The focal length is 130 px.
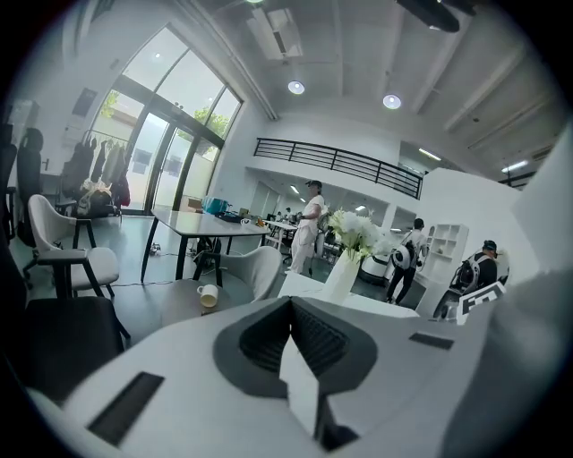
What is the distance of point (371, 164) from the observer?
3.605 m

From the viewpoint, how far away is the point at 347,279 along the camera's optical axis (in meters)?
0.327

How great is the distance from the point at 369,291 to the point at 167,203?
5338mm

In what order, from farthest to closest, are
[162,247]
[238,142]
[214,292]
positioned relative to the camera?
[238,142] > [162,247] > [214,292]

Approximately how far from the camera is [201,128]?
282.9cm

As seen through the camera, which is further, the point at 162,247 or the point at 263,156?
the point at 263,156

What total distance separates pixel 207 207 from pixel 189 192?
1.150 metres

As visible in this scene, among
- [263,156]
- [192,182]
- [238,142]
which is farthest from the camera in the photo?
[263,156]

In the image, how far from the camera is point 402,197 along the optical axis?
322.1 centimetres

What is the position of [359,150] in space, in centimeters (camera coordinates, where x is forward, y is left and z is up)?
(371.3, -235.2, 256.7)

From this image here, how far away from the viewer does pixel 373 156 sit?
3590 millimetres

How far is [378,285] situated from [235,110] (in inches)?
267.44

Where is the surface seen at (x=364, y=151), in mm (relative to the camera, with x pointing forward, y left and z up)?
(3663, -2519, 2531)

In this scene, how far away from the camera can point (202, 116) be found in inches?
105.90

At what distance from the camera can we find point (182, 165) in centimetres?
287.9

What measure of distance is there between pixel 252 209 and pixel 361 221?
6.384m

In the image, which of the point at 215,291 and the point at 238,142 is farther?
the point at 238,142

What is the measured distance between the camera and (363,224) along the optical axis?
0.934 feet

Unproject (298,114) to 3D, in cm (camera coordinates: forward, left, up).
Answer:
(421.8, -45.1, 436.4)

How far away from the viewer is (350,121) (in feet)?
12.091

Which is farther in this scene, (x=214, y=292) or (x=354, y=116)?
(x=354, y=116)

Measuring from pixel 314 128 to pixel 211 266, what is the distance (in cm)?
517.4

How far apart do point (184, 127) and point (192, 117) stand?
320 millimetres
